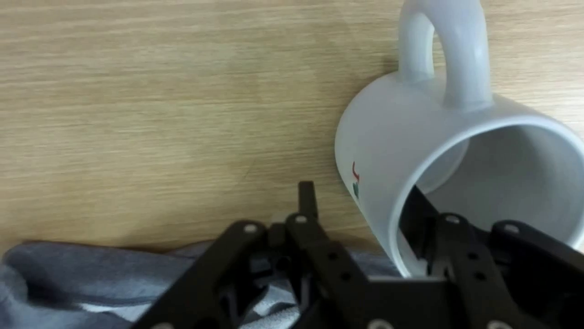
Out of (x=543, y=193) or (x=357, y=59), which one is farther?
(x=357, y=59)

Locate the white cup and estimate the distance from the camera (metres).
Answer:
(424, 128), 0.136 metres

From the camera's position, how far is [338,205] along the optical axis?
248mm

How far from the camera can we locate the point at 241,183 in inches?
9.29

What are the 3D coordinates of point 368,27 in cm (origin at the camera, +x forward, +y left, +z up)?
(20.2, -4.4, 8.3)

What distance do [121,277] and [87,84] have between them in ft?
0.436

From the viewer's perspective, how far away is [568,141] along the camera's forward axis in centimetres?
13.2

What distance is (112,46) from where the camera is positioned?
19.7cm

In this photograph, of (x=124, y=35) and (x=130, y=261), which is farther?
(x=130, y=261)

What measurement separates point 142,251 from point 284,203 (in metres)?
0.113

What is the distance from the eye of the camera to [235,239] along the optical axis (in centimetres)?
11.1

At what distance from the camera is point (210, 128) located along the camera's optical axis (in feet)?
0.720

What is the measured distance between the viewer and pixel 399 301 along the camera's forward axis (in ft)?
0.285

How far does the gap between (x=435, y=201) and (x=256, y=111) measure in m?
0.137

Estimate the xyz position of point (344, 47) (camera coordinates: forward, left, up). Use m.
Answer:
(0.205, -0.031, 0.073)

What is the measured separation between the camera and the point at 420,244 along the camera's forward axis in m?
0.139

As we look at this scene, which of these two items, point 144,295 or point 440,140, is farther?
point 144,295

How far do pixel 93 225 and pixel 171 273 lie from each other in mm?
66
